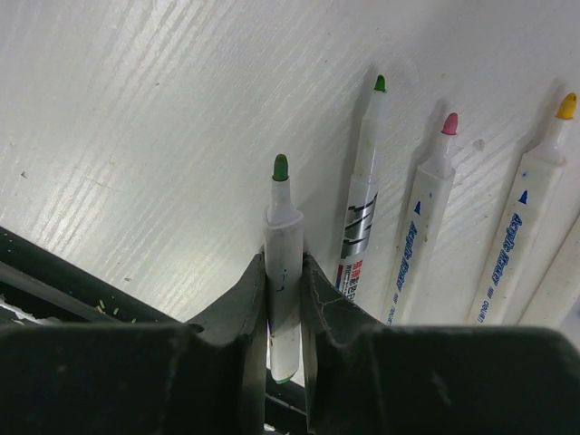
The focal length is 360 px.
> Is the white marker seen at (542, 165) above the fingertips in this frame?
Yes
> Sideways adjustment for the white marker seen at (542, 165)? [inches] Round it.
Right by 3 in
